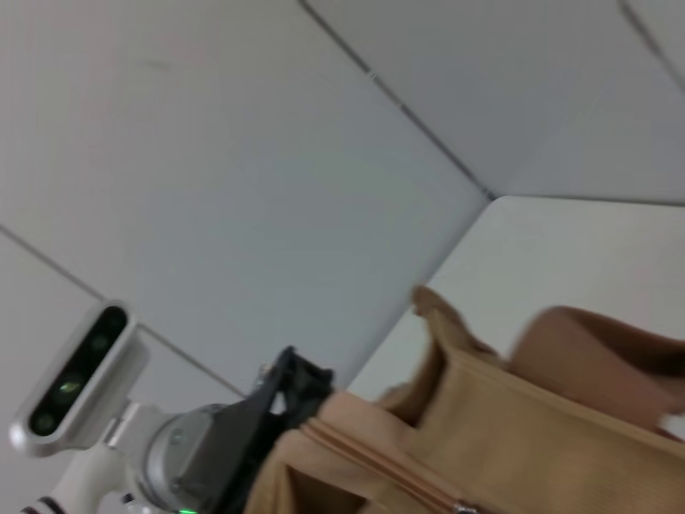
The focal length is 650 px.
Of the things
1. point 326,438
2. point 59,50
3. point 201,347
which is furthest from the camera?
point 201,347

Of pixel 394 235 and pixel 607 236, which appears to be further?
pixel 394 235

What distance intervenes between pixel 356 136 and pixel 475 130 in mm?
155

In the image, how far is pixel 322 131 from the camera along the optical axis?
2.632ft

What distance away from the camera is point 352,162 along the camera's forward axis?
0.820 m

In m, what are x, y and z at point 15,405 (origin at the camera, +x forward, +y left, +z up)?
(0.721, 0.368, -0.162)

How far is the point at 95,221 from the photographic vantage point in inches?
28.59

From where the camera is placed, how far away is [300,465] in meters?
0.207

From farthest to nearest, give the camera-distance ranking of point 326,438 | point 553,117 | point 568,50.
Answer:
point 553,117
point 568,50
point 326,438

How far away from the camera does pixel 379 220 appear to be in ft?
2.758

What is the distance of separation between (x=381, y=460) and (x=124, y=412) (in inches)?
9.53

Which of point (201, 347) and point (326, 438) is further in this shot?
point (201, 347)

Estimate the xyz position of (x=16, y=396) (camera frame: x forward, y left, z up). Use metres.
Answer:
(0.721, 0.367, -0.152)

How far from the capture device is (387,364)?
782mm

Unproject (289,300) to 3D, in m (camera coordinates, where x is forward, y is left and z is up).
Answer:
(0.815, 0.076, -0.053)

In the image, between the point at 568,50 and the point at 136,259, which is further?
the point at 136,259

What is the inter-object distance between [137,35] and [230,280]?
0.292 m

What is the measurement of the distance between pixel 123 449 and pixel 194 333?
0.399 meters

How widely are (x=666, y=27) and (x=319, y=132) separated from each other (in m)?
0.452

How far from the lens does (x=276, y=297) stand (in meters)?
0.809

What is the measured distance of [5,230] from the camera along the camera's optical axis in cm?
69.7

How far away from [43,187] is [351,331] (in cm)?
40.0

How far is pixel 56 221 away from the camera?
28.06 inches
